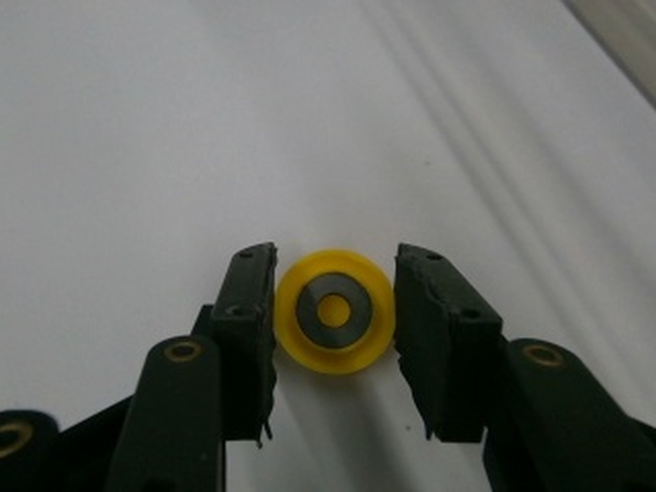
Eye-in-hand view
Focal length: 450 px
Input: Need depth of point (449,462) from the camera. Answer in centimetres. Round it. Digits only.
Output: 11
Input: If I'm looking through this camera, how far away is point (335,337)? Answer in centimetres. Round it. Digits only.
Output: 9
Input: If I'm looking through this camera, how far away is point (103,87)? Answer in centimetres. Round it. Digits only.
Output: 14
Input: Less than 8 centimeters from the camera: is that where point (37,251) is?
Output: no
